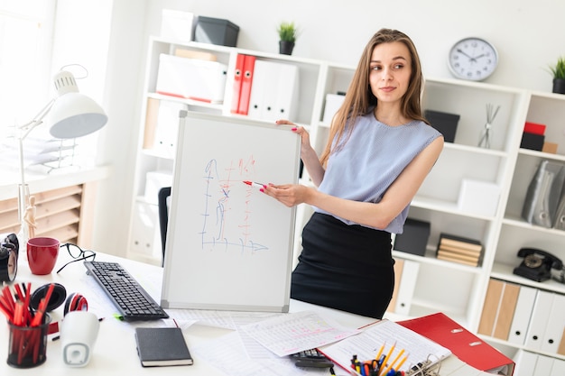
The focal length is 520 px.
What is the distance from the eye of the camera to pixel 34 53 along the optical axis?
3.12 meters

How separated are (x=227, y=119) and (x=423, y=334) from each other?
871 mm

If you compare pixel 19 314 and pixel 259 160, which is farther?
pixel 259 160

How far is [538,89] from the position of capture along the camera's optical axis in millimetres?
3195

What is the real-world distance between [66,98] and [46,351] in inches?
29.6

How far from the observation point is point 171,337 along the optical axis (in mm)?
1306

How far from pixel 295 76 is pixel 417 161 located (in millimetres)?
1664

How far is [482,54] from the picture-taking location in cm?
317

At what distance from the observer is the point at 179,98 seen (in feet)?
11.1

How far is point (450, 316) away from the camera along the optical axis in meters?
3.39

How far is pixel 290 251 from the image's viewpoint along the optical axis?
1635 mm

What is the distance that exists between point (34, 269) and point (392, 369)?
1105mm

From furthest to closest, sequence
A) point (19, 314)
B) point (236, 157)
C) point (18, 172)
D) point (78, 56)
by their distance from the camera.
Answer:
1. point (78, 56)
2. point (18, 172)
3. point (236, 157)
4. point (19, 314)

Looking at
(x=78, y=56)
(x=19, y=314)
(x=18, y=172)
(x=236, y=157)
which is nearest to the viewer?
(x=19, y=314)

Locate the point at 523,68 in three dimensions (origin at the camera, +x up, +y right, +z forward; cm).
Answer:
(75, 150, 321)

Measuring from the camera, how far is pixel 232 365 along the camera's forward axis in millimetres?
1243

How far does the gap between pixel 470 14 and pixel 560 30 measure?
0.54 metres

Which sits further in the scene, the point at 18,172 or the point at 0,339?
the point at 18,172

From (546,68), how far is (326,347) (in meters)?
2.64

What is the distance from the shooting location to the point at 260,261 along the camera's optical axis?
1591mm

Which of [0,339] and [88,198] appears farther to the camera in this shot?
[88,198]

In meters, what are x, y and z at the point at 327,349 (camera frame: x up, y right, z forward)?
(-0.42, 0.12, 1.36)

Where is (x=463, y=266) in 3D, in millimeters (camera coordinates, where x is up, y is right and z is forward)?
(-482, 1111, 3164)
